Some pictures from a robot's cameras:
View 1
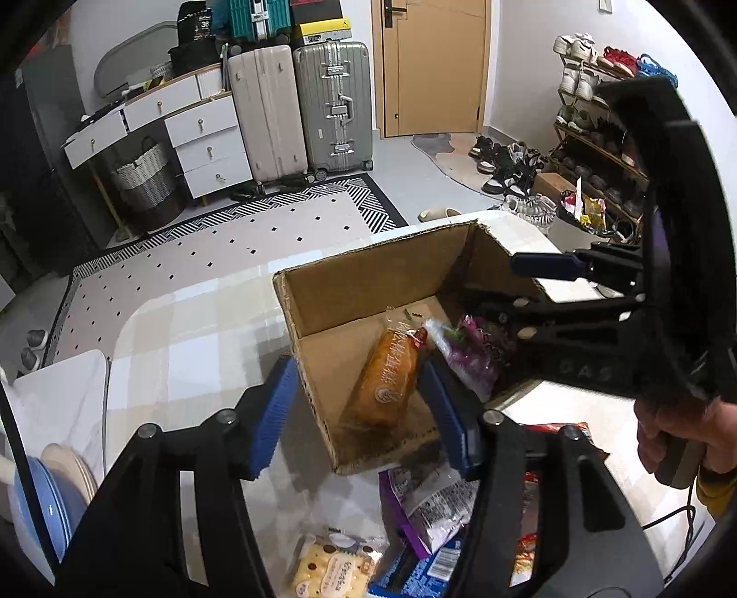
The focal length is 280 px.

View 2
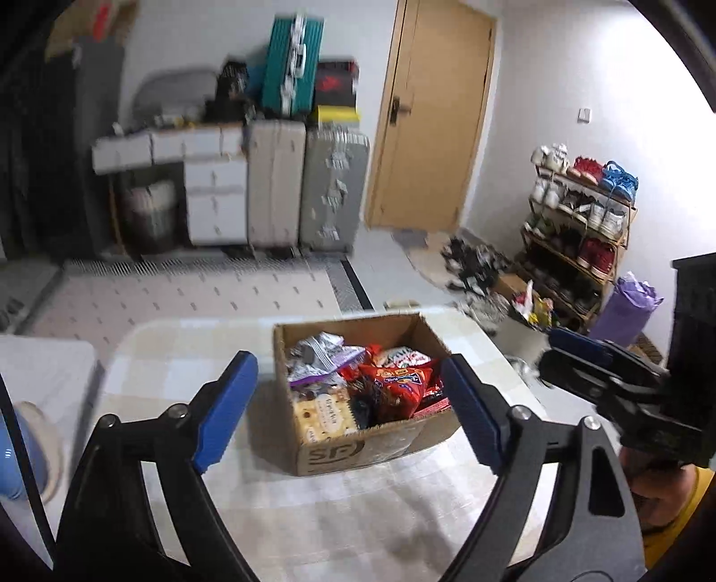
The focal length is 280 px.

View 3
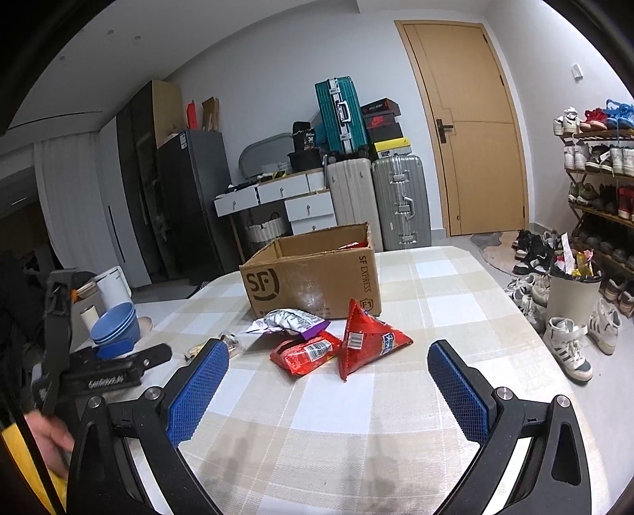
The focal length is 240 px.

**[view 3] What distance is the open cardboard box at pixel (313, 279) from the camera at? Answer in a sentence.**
That's 0.4 meters.

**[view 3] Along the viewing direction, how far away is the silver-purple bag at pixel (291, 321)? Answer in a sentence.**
I'd say 0.3 meters.

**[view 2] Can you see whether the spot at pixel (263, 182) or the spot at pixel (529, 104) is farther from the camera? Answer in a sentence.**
The more distant is the spot at pixel (529, 104).

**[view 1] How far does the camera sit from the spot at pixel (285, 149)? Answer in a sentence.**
It's 1.4 meters away.

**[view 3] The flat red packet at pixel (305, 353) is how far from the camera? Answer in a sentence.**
Its depth is about 0.3 meters.

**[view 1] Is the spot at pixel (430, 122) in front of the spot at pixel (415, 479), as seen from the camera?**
No

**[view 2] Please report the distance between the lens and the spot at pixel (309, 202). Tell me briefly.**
Estimated at 1.5 meters.

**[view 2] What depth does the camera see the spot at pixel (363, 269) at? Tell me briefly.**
Estimated at 1.9 meters.

